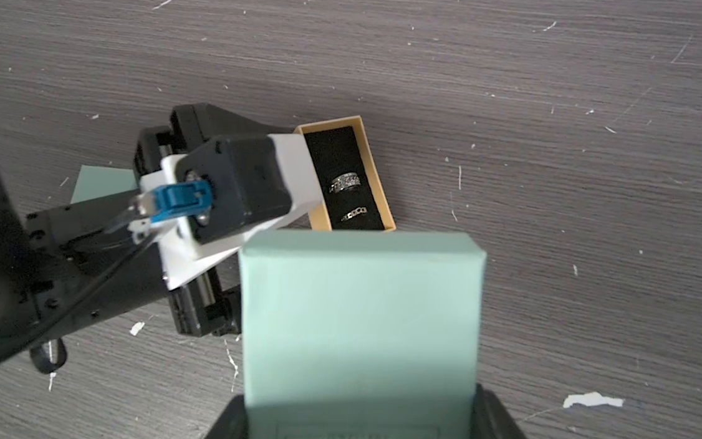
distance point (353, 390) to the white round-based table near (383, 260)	white round-based table not visible
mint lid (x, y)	(359, 346)
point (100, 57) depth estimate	15.5 inches
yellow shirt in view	no
